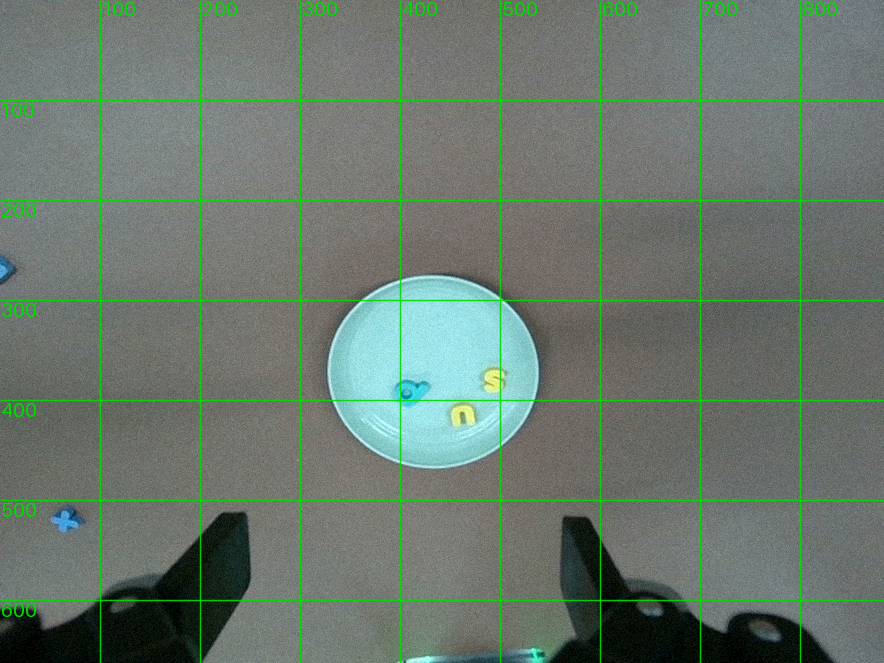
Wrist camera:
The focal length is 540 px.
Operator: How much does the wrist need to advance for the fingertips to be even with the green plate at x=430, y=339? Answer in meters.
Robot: 0.35
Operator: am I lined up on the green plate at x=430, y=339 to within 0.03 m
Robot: yes
